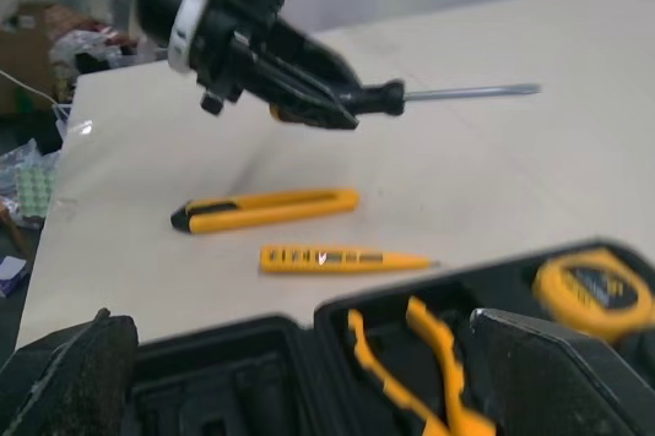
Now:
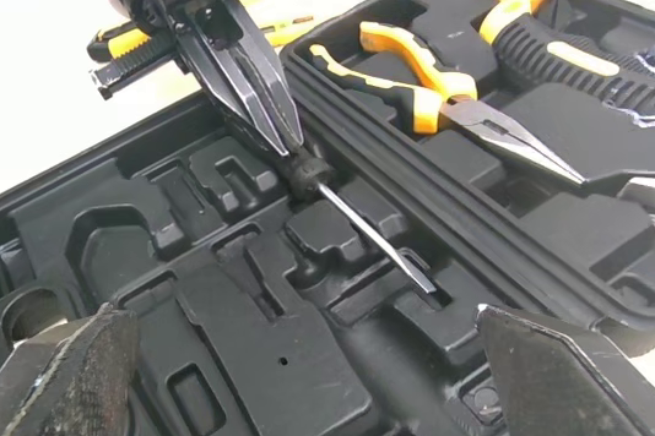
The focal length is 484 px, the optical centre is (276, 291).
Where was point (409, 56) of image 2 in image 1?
[442, 366]
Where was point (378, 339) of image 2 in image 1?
out of view
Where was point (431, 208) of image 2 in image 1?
out of view
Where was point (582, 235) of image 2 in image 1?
out of view
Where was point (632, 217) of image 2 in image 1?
out of view
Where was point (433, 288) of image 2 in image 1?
out of view
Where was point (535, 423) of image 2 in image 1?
on the gripper
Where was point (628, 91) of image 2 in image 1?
out of view
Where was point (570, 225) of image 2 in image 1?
out of view
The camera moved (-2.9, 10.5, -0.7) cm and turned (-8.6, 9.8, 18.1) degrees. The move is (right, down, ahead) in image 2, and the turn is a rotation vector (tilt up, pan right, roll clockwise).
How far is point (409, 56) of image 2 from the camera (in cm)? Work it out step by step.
In image 1: (442, 366)
Lens distortion: small
Without the rotation = (442, 366) rotated by (8.6, -9.8, -18.1) degrees = (357, 252)
Disparity in y = 252 - 56 = 196 px
Pixels from centre = 252 - 291 = -39 px
Depth = (focal length * move down - pixels from centre * move ahead) / disparity = (484 * 10.5 - (-39) * (-0.7)) / 196 = (5082 - 27.3) / 196 = 5054.7 / 196 = 25.8 cm
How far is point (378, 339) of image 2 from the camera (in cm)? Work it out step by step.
In image 1: out of view, so can't triangulate
Depth ≈ 18.0 cm
